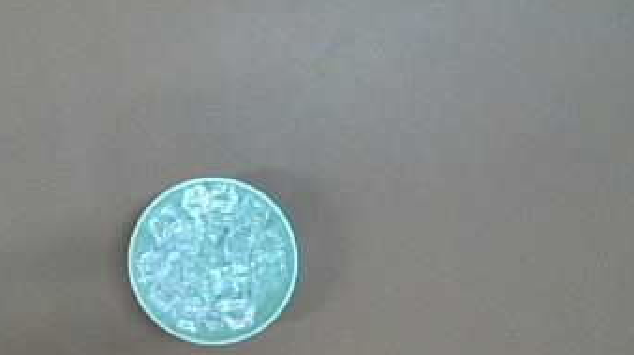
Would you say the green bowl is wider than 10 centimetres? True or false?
True
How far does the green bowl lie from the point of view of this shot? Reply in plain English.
The green bowl lies at roughly 57.8 centimetres from the camera.
